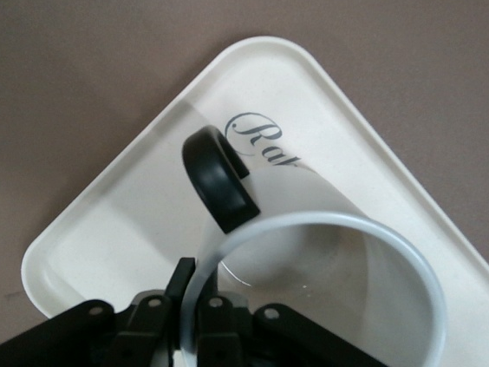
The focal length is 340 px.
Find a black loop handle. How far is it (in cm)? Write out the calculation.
Location: (219, 179)
Edges: (192, 134), (246, 221)
Size in pixels = sqrt((246 - 192)^2 + (221 - 134)^2) = 102 px
Real size ≈ 3.8 cm
Distance from the camera = focal length * real size / size in pixels = 340 * 3.8 / 102 = 12.7 cm
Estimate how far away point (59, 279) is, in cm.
21.0
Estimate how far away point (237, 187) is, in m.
0.118
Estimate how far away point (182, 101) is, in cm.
17.9
